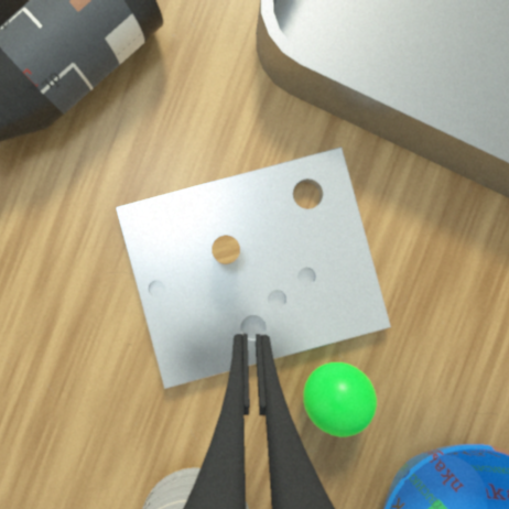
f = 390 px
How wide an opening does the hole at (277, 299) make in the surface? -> about 1cm
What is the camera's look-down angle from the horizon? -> about 85°
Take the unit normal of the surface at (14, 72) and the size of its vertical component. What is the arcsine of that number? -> about 69°
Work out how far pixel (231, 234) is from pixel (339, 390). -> about 11cm
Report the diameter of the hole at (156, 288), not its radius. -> about 1cm
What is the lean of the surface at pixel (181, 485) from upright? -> about 0°
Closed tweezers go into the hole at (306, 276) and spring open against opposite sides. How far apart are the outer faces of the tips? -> about 1cm
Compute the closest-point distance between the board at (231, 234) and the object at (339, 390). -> about 1cm
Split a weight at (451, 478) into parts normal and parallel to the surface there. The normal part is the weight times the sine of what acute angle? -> about 90°
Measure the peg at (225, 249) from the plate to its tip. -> about 2cm
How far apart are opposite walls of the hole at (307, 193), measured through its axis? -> about 2cm
